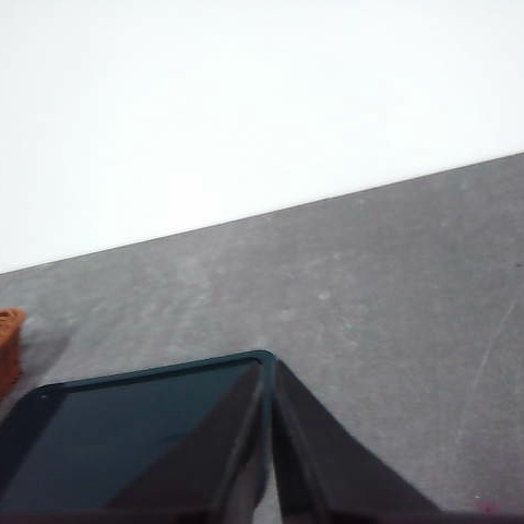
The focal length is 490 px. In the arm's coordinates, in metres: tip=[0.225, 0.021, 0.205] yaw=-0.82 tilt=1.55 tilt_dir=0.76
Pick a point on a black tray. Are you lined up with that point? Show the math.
Black tray: pixel (115, 438)
Going straight down, the gripper lands: below the image
Error right in the image: about -0.185 m
Error up in the image: about 0.219 m
Image right, in the arm's axes = (cos(yaw), sin(yaw)) = (cos(-0.82), sin(-0.82)) = (0.682, -0.731)
Image up, in the arm's axes = (-sin(yaw), cos(yaw)) = (0.731, 0.682)
Move = error right * image right + error up * image up = -0.185 * (0.682, -0.731) + 0.219 * (0.731, 0.682) = (0.034, 0.285) m
Target = tip + move = (0.225, 0.021) + (0.034, 0.285) = (0.259, 0.306) m
Distance to move = sqrt(0.034^2 + 0.285^2) = 0.287 m
Lined up (within 0.02 m)? 0.287 >= 0.02, so no
